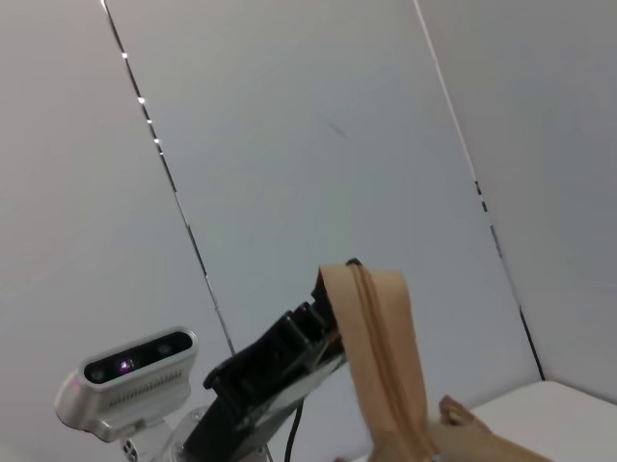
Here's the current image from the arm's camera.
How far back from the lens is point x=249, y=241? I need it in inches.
~30.2 in
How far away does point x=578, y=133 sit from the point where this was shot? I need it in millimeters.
~661 mm
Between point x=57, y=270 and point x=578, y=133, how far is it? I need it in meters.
~0.633 m
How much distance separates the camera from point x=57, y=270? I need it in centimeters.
~71.8 cm
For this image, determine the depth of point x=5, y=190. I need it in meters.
~0.704 m
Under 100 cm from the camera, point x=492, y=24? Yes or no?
yes
